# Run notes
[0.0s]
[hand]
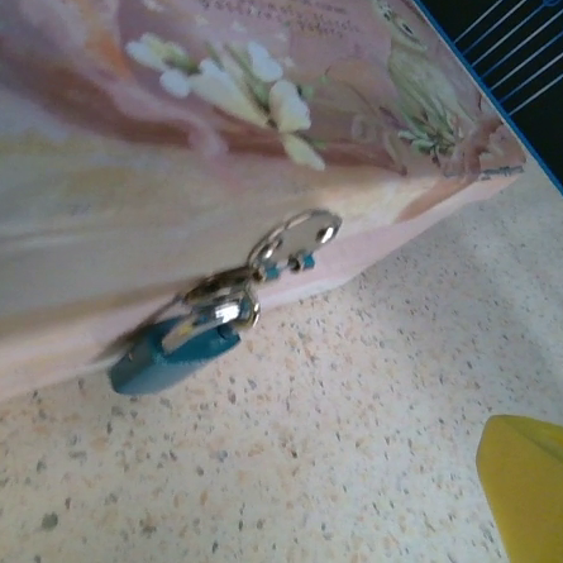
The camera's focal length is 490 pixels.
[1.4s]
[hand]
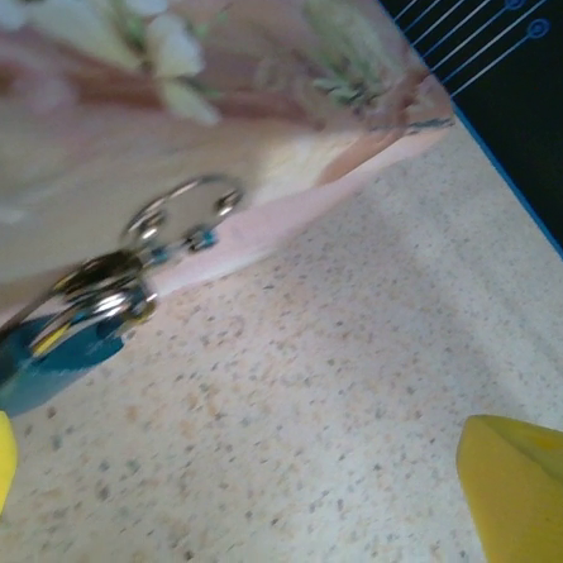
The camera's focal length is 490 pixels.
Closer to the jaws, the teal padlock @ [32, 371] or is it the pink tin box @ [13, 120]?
The teal padlock is nearest.
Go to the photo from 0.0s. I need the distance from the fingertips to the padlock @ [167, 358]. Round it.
1 inch.
